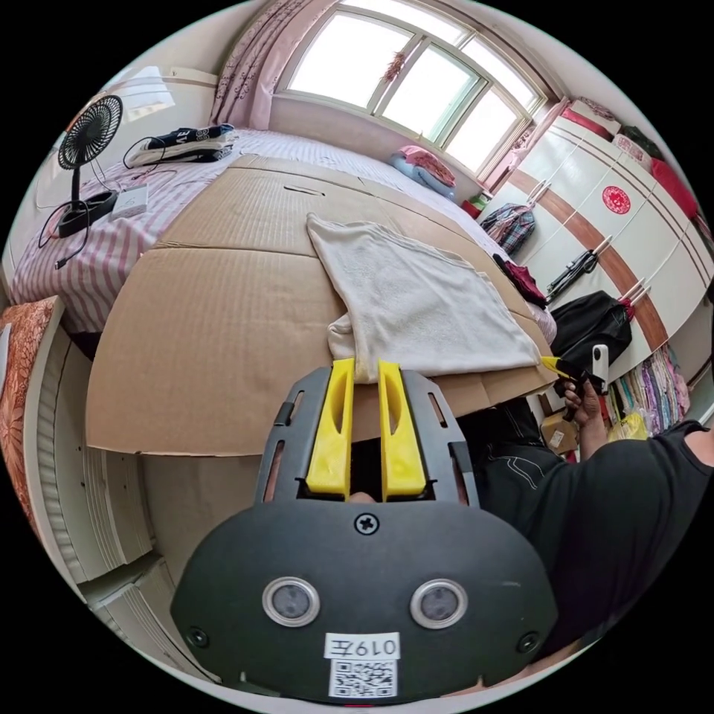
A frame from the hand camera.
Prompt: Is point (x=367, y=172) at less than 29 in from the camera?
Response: nope

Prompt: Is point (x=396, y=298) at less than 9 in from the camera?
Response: nope

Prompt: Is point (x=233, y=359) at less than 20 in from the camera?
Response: yep

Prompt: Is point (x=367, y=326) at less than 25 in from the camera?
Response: yep

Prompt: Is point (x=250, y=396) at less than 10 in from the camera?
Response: yep

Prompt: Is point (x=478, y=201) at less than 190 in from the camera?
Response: yep

